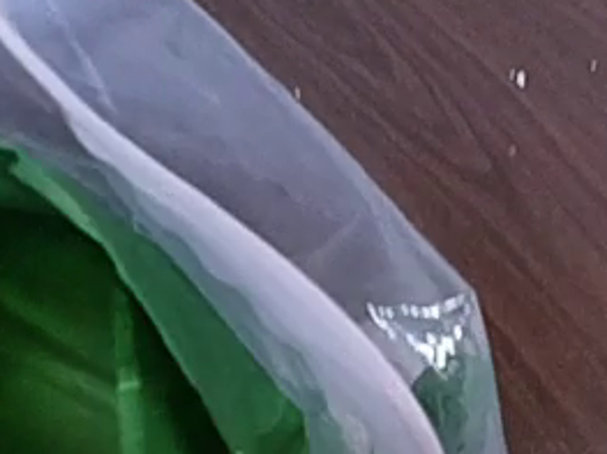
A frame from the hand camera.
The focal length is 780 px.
What's the range from the camera to the surface at column 497, row 452?
A. 65 centimetres
B. 36 centimetres
Answer: B
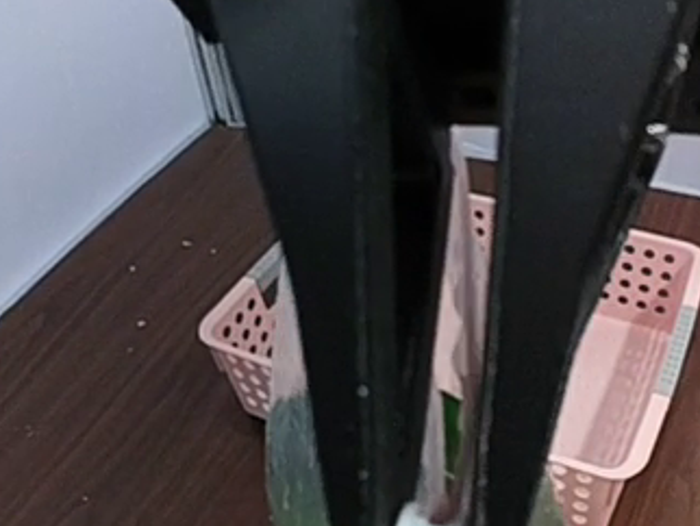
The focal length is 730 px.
What's the range from the camera to the surface at column 507, row 309?
A. 14 centimetres
B. 7 centimetres
Answer: B
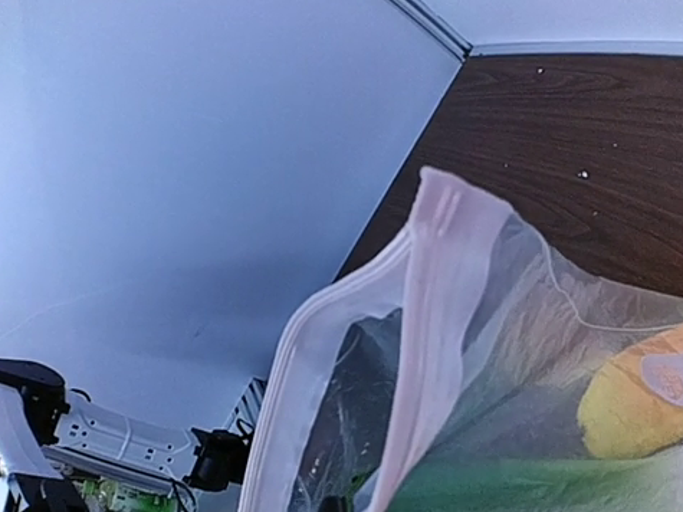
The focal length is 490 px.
What's the range from the camera to the surface at column 0, row 176?
A. 61 centimetres
B. 35 centimetres
C. 108 centimetres
Answer: A
